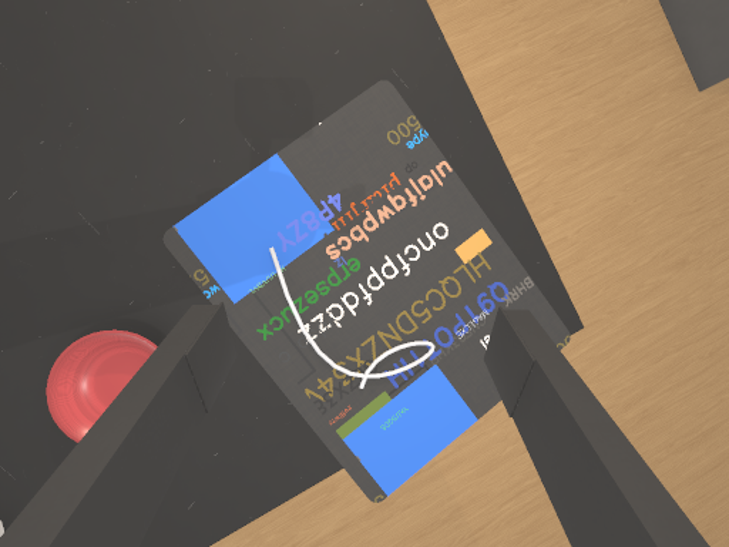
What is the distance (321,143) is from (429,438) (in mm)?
362

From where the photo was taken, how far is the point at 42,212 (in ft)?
1.037

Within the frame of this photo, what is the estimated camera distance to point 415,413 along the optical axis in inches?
14.03

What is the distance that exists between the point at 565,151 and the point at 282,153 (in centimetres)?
132.3

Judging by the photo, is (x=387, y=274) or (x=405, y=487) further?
(x=405, y=487)

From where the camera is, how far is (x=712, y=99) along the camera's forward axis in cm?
130.5

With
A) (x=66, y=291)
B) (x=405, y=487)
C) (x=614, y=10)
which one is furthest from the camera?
(x=614, y=10)

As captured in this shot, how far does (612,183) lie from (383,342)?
1.422 m

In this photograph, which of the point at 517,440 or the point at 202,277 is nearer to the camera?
the point at 202,277

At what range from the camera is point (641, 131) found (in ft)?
4.169

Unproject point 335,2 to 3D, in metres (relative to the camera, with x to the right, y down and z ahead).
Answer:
(-0.033, -0.308, 0.347)

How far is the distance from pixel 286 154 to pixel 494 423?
4.194 feet

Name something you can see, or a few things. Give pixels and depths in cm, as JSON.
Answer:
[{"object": "bowl", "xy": [93, 378], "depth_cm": 31.7}]

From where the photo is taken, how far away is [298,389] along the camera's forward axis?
34.2 centimetres

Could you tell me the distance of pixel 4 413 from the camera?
12.31 inches

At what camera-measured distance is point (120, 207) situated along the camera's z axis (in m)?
0.324

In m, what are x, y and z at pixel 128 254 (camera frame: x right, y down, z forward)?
(-0.250, -0.020, 0.325)

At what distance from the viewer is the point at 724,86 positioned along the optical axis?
1.311m
